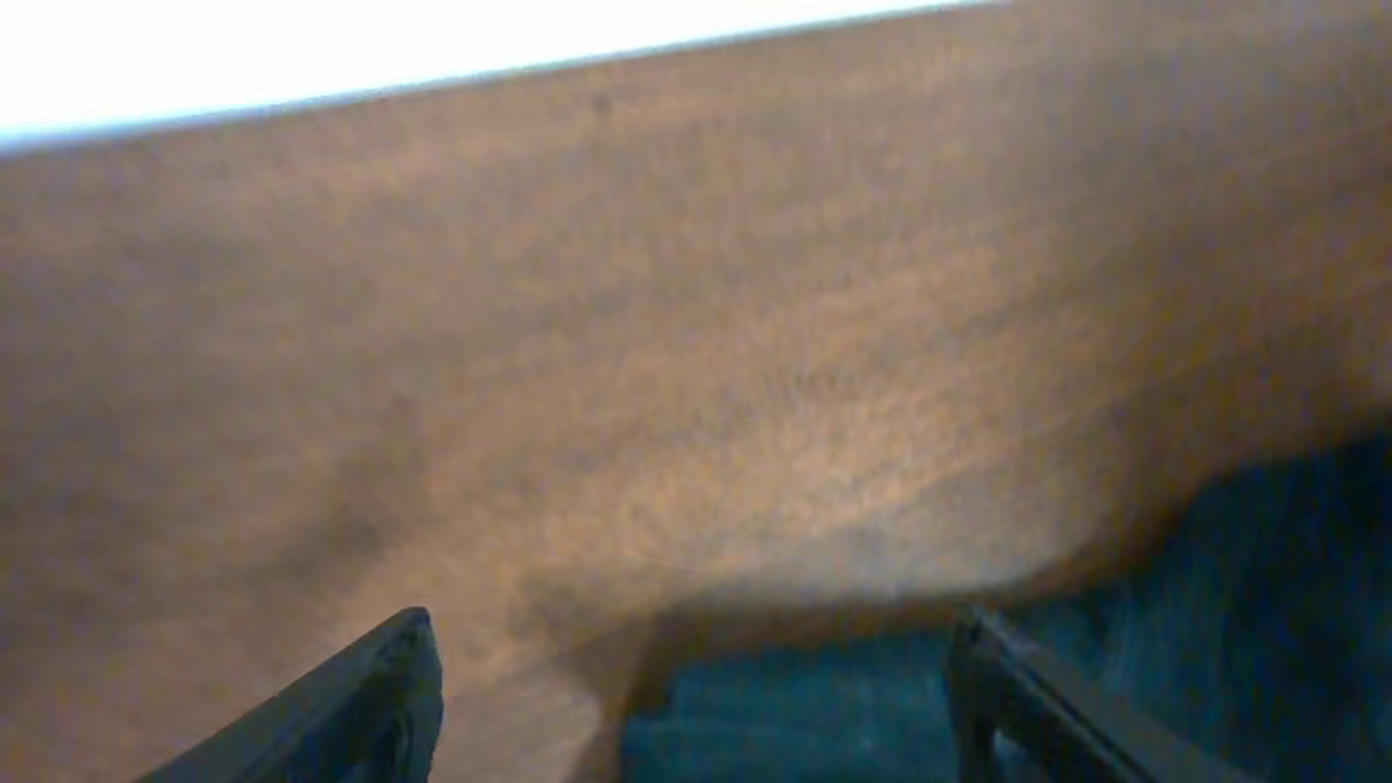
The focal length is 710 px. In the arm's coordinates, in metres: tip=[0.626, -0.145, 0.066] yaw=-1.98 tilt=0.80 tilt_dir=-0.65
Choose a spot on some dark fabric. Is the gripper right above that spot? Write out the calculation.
Dark fabric: pixel (1240, 634)
Going straight down, the gripper lands at: (618, 633)
Offset right in the picture ≈ 0.177 m
Offset up in the picture ≈ 0.001 m
Picture right, in the arm's axes = (cos(yaw), sin(yaw)) = (cos(-1.98), sin(-1.98)) = (-0.398, -0.917)
Picture up, in the arm's axes = (-sin(yaw), cos(yaw)) = (0.917, -0.398)
Move = offset right × picture right + offset up × picture up = 0.177 × (-0.398, -0.917) + 0.001 × (0.917, -0.398) = (-0.070, -0.163) m
Goal = tip + move = (0.626, -0.145) + (-0.070, -0.163) = (0.556, -0.308) m
Distance to move = √((-0.070)² + (-0.163)²) = 0.177 m
Lined up (within 0.02 m)? 0.177 ≥ 0.02, so no
